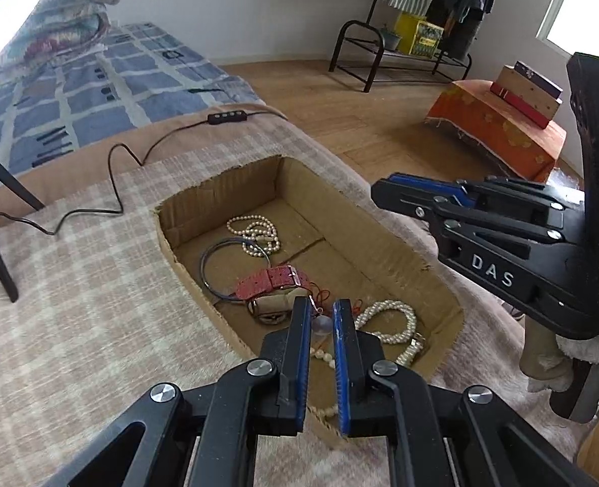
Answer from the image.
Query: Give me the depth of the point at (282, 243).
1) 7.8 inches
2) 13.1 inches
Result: 2)
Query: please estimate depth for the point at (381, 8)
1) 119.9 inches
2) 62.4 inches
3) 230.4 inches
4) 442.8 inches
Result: 2)
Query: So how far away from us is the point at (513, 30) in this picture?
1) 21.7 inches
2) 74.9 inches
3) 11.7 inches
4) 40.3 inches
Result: 2)
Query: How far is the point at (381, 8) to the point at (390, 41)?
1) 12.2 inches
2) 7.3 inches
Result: 1)
